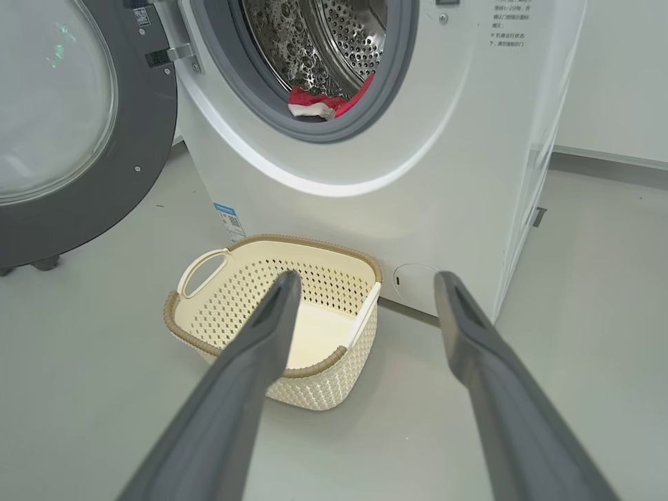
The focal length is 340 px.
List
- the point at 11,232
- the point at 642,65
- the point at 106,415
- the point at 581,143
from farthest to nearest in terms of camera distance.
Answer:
the point at 581,143, the point at 642,65, the point at 106,415, the point at 11,232

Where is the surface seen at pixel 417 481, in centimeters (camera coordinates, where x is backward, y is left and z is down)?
(-39.0, -10.1, 28.0)

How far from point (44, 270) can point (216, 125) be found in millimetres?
620

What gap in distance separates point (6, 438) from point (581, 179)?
1.294 m

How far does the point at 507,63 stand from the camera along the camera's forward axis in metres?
0.309

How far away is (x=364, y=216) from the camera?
0.509m

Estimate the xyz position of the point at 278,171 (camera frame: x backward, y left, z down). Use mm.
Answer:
(-569, 88, -126)

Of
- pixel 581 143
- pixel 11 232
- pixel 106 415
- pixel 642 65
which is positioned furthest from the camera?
pixel 581 143

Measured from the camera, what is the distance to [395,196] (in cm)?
45.8

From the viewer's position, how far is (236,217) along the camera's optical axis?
2.290 feet

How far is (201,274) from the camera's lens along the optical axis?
777mm

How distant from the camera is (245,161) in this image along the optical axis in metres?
0.582

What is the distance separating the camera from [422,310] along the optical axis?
570 mm

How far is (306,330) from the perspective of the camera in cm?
60.2

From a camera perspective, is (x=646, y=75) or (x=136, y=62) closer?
(x=136, y=62)

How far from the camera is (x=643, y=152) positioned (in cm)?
74.7

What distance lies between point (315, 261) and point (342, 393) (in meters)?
0.218

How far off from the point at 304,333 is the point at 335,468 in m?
0.233

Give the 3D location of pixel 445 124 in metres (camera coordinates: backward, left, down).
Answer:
(-0.369, -0.119, -0.134)

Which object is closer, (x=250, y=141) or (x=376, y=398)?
(x=376, y=398)

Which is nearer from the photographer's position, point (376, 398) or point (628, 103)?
point (376, 398)

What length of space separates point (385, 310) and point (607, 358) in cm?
35.6

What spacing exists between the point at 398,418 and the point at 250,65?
55.5 centimetres
